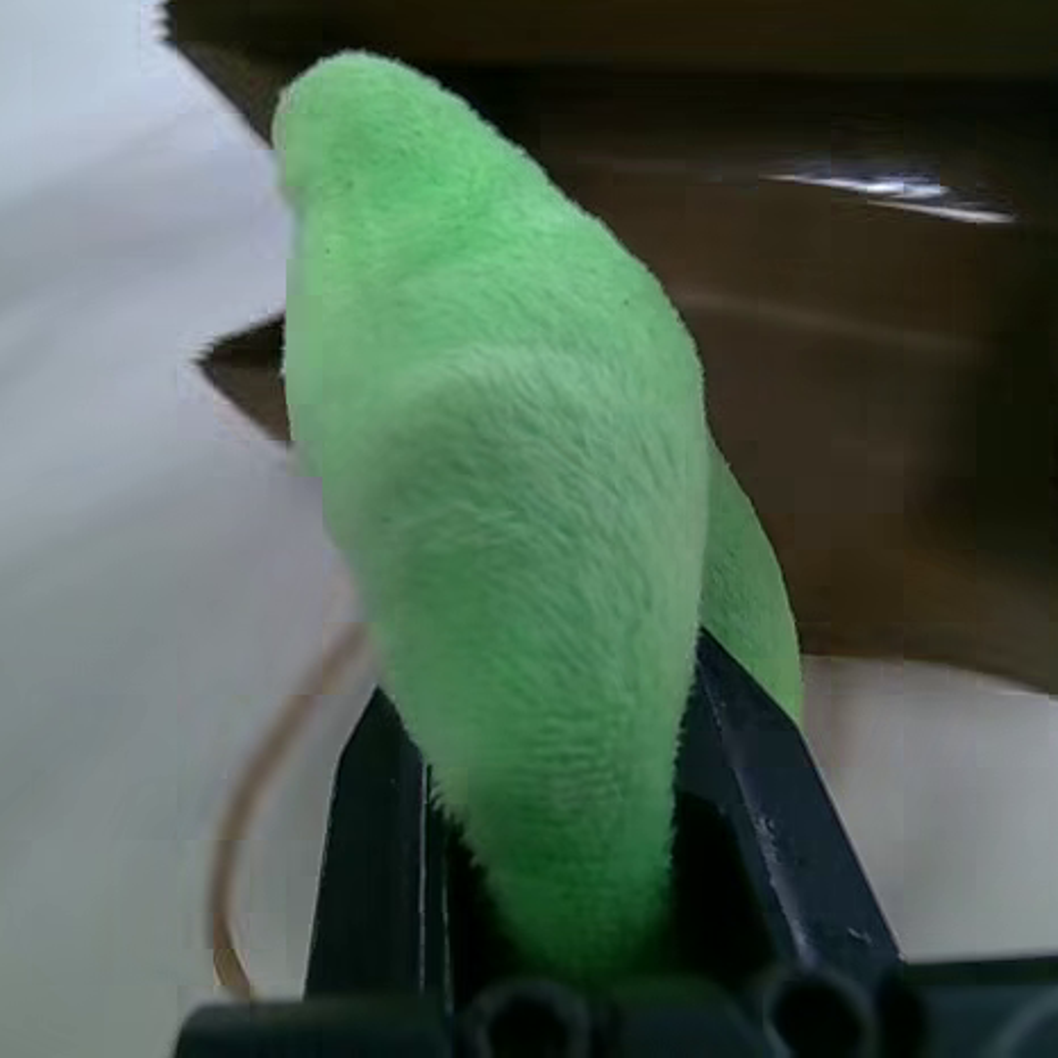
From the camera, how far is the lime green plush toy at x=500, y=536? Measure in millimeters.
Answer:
Roughly 58 mm.
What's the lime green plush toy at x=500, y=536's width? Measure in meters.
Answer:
Roughly 0.029 m.
